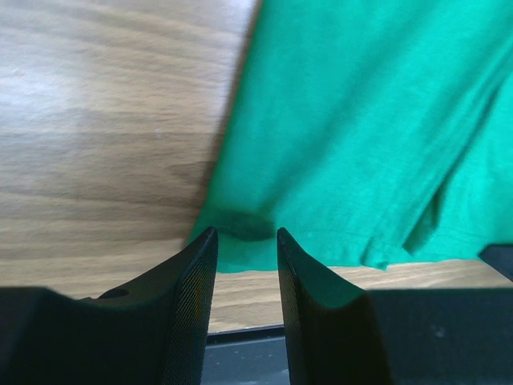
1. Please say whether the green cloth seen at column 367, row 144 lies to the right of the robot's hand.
Yes.
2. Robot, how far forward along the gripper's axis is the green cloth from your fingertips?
Something like 39 millimetres.
